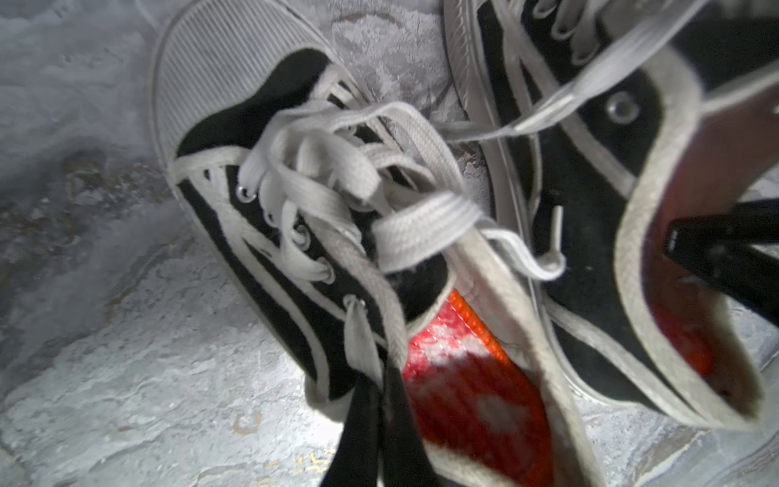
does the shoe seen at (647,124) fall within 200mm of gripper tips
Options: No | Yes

Yes

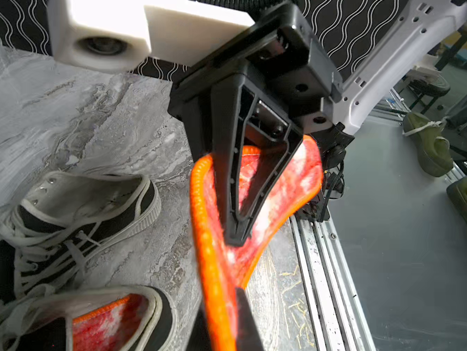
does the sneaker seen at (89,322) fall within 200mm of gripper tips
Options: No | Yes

No

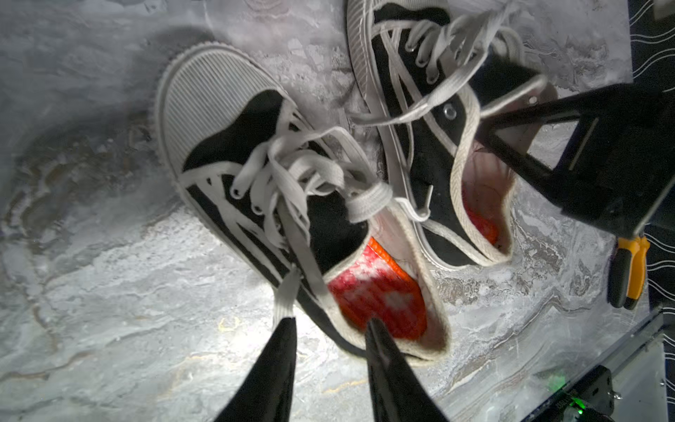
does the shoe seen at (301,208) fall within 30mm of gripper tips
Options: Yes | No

No

